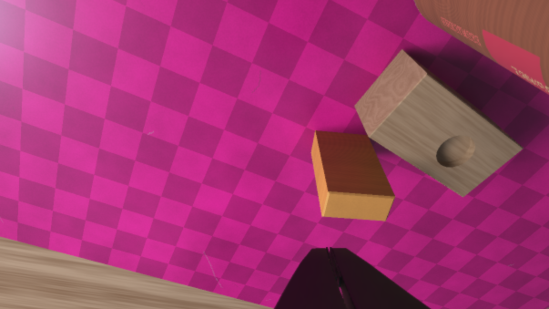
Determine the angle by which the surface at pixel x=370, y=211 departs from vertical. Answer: 90 degrees
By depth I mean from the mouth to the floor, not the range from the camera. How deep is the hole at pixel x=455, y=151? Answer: 0.2 inches
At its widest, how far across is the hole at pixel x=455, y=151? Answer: 0.8 inches
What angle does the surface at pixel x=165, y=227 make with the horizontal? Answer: 0 degrees
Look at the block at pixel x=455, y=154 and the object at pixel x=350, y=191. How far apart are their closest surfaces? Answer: 0.4 inches
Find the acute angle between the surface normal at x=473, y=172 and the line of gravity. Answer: 0 degrees
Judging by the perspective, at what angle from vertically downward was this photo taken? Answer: 32 degrees
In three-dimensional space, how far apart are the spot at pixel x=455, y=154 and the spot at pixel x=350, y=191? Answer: 2.8 inches
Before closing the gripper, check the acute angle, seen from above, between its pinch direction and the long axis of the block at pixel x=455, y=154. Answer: 32 degrees
